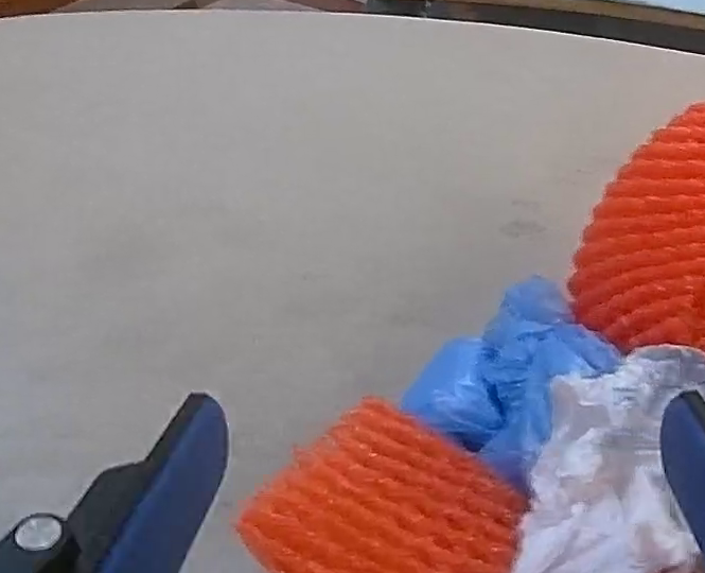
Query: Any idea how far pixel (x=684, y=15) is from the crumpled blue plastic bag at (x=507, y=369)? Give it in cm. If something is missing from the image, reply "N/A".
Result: 48.5
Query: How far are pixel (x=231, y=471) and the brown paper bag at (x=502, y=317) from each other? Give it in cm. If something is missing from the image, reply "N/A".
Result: N/A
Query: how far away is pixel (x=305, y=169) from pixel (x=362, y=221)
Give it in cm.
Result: 6.0
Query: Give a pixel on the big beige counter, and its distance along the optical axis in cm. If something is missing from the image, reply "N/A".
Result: (x=38, y=221), 35.9 cm
